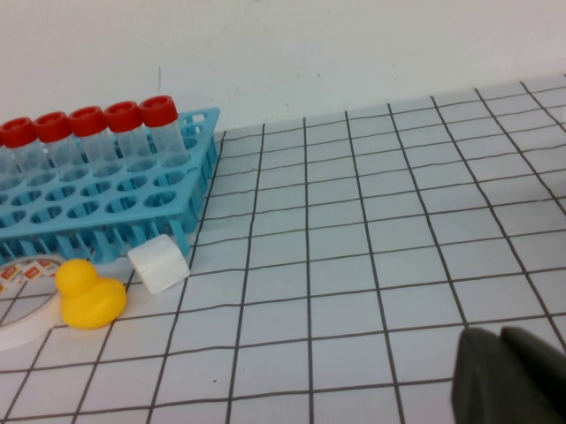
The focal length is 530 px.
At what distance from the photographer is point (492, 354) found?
97 mm

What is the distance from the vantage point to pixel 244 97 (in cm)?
51.6

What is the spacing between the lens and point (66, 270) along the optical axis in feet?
1.06

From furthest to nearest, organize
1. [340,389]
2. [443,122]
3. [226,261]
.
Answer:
[443,122], [226,261], [340,389]

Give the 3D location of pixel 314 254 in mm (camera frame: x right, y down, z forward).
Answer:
(25, 24, 354)

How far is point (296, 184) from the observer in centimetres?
43.0

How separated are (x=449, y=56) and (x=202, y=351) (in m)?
0.36

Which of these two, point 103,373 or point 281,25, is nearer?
point 103,373

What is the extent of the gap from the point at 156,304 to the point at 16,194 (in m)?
0.15

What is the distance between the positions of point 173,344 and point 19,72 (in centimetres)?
34.1

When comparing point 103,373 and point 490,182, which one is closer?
point 103,373

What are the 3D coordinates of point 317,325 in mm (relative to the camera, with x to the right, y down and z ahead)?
(24, 61, 303)

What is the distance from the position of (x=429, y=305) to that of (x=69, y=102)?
0.40 m

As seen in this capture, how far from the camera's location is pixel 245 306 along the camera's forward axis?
12.78 inches

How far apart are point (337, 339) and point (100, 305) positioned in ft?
0.47

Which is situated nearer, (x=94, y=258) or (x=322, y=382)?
(x=322, y=382)

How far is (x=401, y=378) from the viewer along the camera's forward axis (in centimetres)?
26.5

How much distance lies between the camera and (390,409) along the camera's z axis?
9.93 inches

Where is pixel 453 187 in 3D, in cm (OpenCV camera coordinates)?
(12.9, -2.3, 39.0)

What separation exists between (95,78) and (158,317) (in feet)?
0.92

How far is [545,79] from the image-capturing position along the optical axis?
502 millimetres

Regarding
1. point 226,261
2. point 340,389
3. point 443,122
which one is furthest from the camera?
point 443,122

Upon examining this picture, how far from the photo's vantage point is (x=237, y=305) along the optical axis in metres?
0.33
